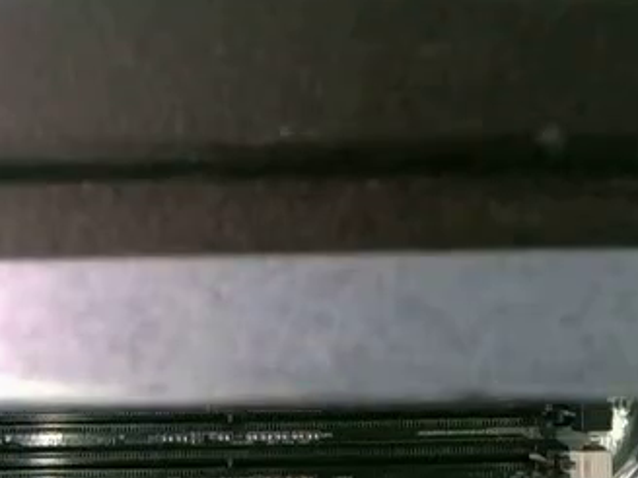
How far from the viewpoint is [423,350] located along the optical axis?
0.03 m

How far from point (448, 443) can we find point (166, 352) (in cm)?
15.2

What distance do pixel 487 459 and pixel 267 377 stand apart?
15.4 cm

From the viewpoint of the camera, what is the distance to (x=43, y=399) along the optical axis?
3.3 cm

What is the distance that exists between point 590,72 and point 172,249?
2.0cm

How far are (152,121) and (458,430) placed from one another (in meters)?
0.15

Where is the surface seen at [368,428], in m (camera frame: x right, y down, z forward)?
(0.012, 0.044, 0.176)

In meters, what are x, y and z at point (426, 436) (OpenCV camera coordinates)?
(0.025, 0.046, 0.176)

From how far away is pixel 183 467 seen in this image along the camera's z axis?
17.7 cm

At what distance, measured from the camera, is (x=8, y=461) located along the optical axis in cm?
17.7

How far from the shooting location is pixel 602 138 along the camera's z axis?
3.3 centimetres

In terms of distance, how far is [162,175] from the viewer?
34 mm

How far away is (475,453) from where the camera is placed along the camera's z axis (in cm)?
17.5

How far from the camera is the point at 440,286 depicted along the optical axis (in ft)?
0.11

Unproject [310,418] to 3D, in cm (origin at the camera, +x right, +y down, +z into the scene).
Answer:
(-0.2, 4.2, 17.7)

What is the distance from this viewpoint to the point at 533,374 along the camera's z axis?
33mm
